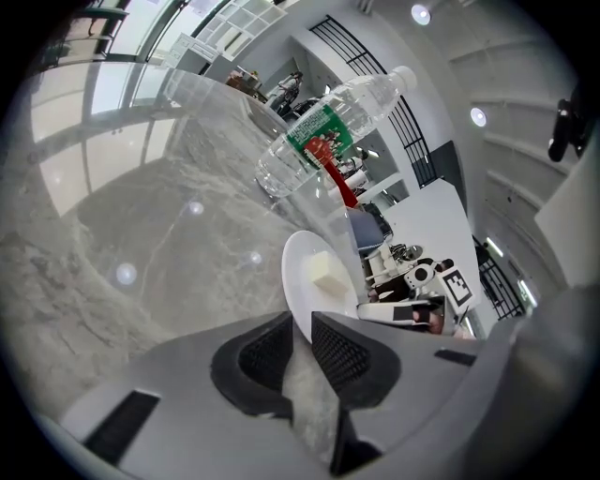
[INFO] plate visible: yes
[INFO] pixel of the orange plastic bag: can't see any orange plastic bag
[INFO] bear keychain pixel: not in frame
